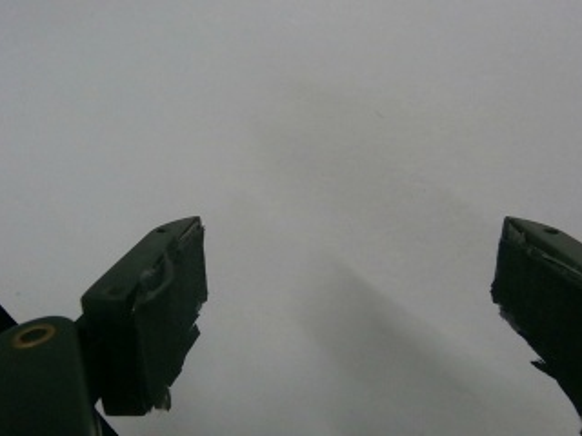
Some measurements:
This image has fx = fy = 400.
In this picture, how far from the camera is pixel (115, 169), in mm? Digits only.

174

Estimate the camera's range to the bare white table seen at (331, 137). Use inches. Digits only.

6.9

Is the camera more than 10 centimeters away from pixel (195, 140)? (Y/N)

Y

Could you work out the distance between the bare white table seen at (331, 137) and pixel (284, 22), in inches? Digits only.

3.0

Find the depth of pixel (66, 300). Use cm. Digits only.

15.2

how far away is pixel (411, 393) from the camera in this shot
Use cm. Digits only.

13.3

